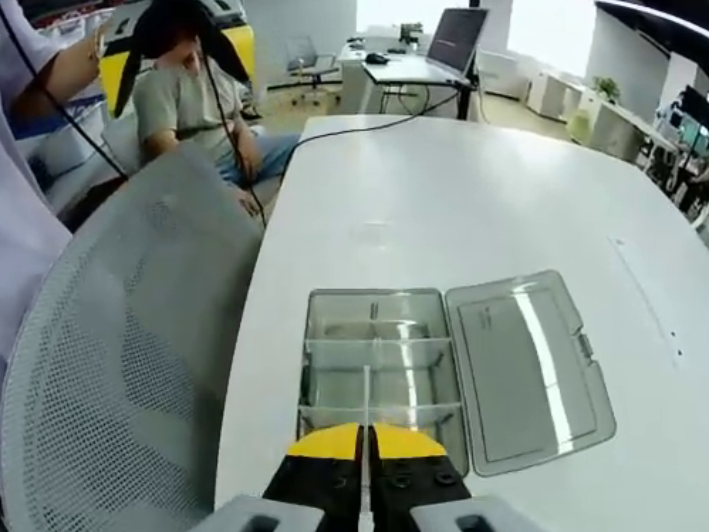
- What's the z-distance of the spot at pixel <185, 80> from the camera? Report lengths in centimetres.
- 72.5 centimetres
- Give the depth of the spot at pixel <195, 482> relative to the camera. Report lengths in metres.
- 0.187 metres
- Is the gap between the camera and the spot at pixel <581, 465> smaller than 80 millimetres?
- No
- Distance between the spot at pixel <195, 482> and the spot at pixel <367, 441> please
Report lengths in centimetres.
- 21.0 centimetres
